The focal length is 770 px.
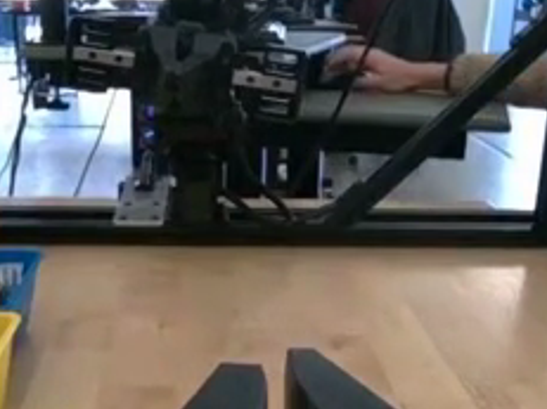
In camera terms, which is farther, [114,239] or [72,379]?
[114,239]

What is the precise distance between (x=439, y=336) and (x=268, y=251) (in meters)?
0.22

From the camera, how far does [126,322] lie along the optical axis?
56.0cm

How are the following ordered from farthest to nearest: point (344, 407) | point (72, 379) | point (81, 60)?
point (81, 60), point (72, 379), point (344, 407)

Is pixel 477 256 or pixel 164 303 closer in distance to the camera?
pixel 164 303

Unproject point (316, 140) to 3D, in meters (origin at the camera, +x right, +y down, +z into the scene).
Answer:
(0.057, -0.088, 1.096)

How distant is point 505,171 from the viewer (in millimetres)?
1052

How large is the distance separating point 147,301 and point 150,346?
7.8 cm

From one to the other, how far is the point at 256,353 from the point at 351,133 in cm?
60.8

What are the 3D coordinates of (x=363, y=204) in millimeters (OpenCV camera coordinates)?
(86, 1, 766)

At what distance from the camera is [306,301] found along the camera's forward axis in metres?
0.61

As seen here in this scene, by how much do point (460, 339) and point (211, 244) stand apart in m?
0.27

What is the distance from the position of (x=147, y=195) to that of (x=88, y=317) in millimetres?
242

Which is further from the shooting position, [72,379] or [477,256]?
[477,256]

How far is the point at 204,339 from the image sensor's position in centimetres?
54.0

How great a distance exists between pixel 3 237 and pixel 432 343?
0.41m

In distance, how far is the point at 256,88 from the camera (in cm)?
59.0

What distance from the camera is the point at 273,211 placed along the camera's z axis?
0.80m

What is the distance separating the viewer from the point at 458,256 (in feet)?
2.43

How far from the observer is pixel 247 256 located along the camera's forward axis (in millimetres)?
715

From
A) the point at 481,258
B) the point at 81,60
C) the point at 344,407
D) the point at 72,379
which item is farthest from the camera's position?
the point at 481,258

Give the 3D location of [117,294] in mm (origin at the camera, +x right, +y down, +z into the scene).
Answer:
(-127, 73, 609)

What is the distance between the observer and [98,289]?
2.029ft
